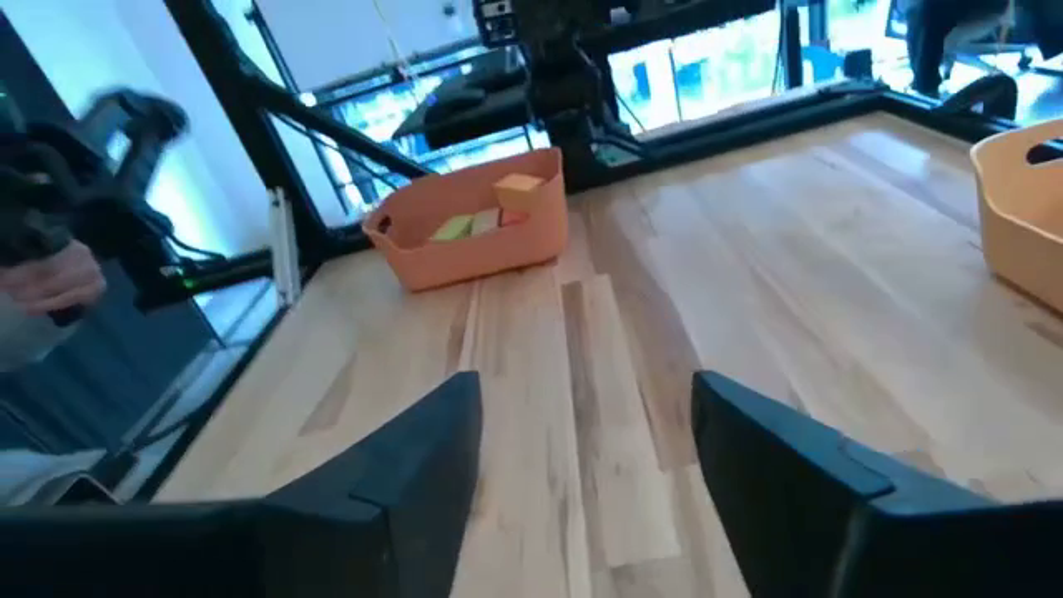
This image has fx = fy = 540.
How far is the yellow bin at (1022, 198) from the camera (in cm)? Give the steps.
Actual span ≈ 10.0 cm
Edge pixels: (1016, 130), (1016, 289)
Span in pixels = 289 − 130 = 159 px
Distance from the camera = focal length × actual span / span in pixels = 540 × 10.0 / 159 = 34.0 cm
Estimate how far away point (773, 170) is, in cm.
58.3
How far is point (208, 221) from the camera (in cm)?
283.2
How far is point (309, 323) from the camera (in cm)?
57.4
